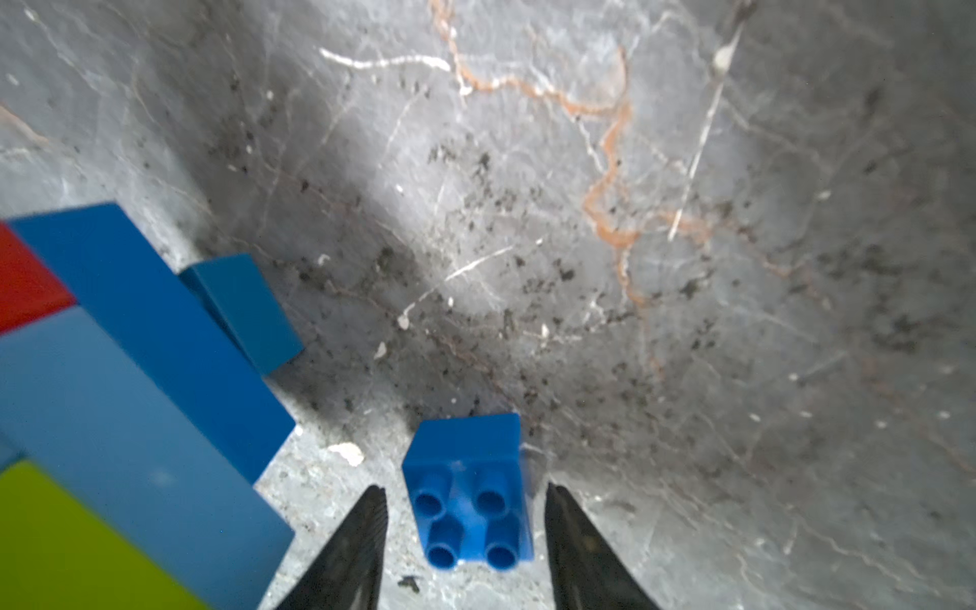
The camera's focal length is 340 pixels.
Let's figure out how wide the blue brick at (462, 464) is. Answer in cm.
2.9 centimetres.
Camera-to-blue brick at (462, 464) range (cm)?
8.7 centimetres.
